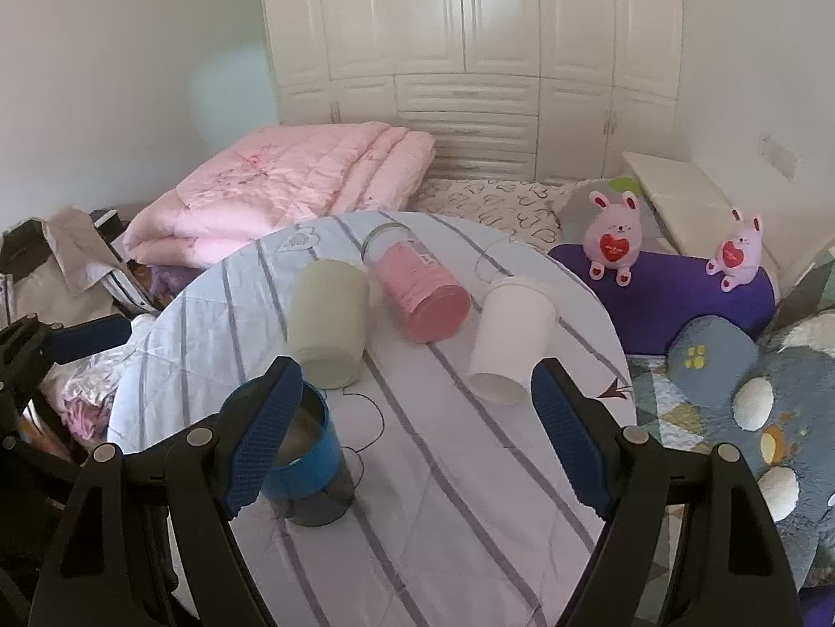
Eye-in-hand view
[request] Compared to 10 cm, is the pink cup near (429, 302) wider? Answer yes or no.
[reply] no
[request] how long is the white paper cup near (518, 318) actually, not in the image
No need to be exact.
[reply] approx. 11 cm
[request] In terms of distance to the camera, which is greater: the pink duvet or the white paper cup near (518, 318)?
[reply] the pink duvet
